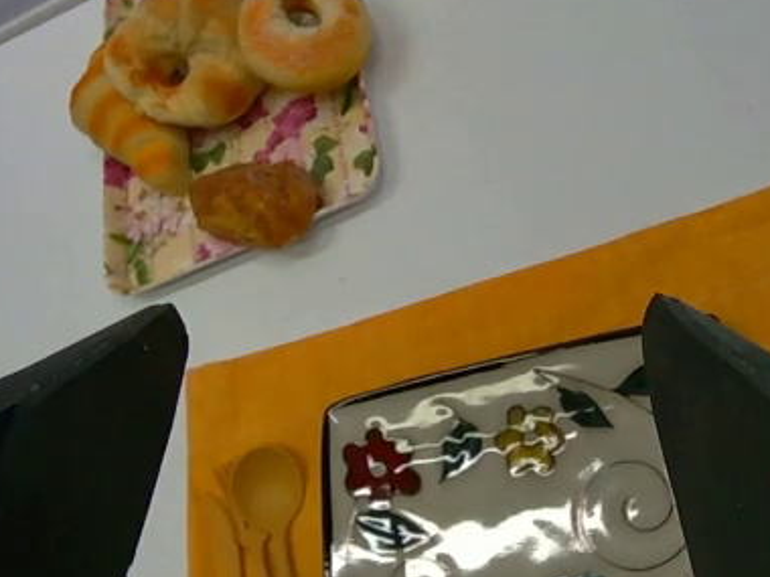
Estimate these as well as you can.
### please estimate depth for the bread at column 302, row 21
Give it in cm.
54.2 cm.

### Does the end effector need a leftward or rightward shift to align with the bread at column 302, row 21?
Left.

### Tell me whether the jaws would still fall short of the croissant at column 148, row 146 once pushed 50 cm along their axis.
No.

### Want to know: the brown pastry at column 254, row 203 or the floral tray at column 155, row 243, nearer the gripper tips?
The brown pastry.

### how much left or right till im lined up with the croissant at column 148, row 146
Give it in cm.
Left by 18.9 cm.

